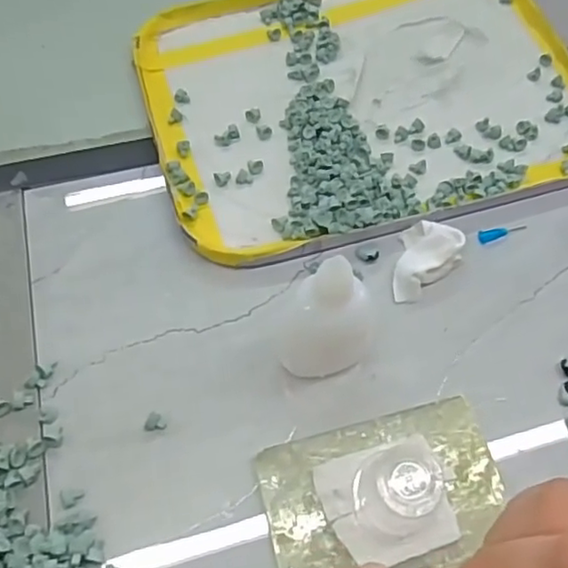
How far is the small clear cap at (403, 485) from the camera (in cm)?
26.0
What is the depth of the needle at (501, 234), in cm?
35.4
